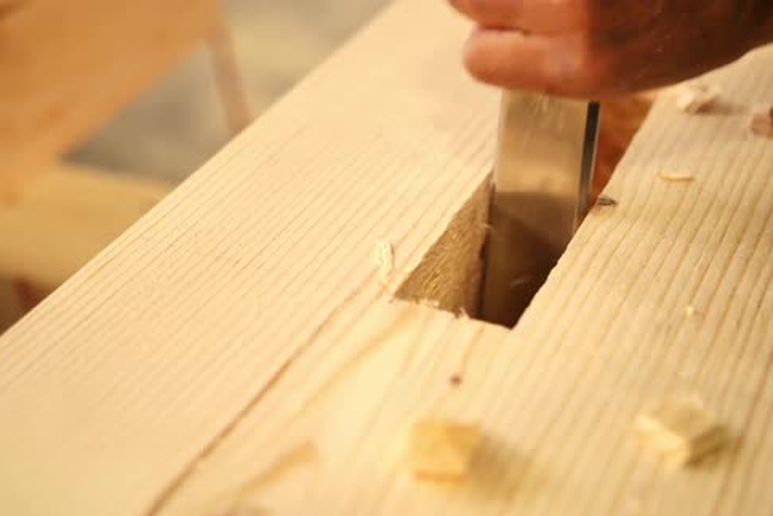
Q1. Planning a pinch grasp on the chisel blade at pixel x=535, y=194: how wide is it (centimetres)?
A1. about 3.0 cm

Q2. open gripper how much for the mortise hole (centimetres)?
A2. about 3.6 cm

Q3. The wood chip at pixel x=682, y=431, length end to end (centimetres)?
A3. about 2.4 cm

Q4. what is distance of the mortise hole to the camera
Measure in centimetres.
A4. about 48.2 cm

